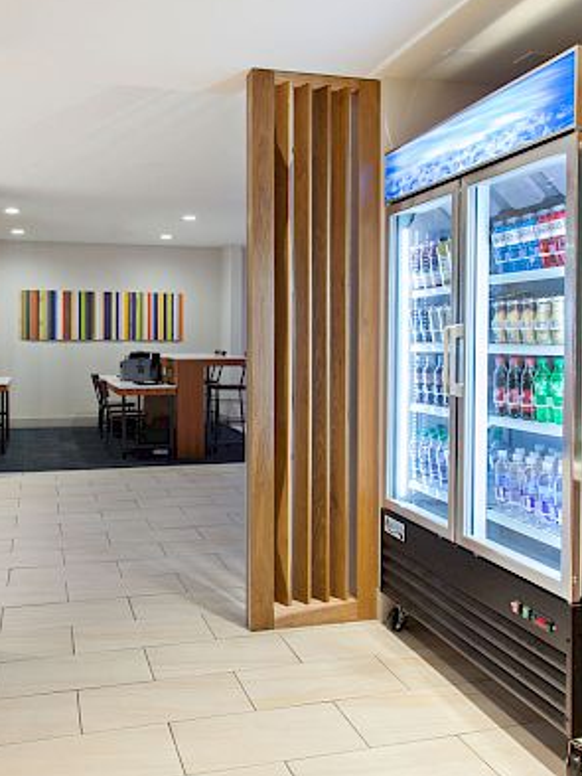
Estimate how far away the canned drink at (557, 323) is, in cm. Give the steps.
Edges: (556, 296), (556, 345)
Physical size: about 16.6 cm
Apparent size = 345 - 296 = 49 px
Focal length: about 740 px
Distance from the camera = focal length * physical size / apparent size = 740 * 16.6 / 49 = 250.7 cm
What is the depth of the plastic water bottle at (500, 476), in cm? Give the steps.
Edges: (501, 449), (499, 503)
Physical size: about 21.2 cm
Apparent size = sqrt((501 - 499)^2 + (503 - 449)^2) = 54 px
Distance from the camera = focal length * physical size / apparent size = 740 * 21.2 / 54 = 290.5 cm
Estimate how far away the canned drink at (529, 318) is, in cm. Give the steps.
Edges: (529, 298), (528, 344)
Physical size: about 16.7 cm
Apparent size = sqrt((529 - 528)^2 + (344 - 298)^2) = 46 px
Distance from the camera = focal length * physical size / apparent size = 740 * 16.7 / 46 = 268.7 cm
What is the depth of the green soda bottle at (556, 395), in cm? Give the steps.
Edges: (556, 358), (556, 424)
Physical size: about 22.4 cm
Apparent size = 424 - 358 = 66 px
Distance from the camera = focal length * physical size / apparent size = 740 * 22.4 / 66 = 251.2 cm
